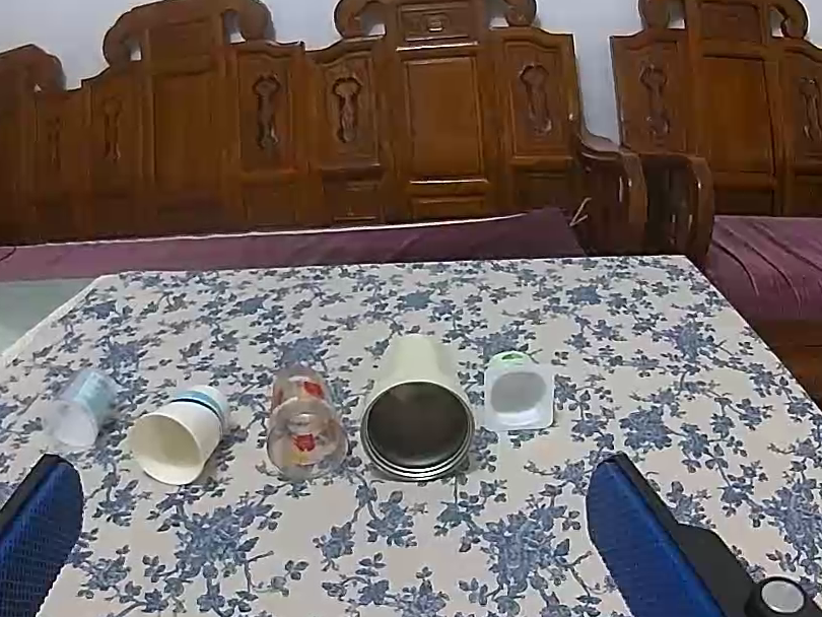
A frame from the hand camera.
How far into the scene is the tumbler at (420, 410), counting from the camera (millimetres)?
about 496 mm
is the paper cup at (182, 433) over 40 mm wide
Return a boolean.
true
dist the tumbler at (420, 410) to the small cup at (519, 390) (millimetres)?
about 99 mm
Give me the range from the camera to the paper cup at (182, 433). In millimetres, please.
about 498 mm
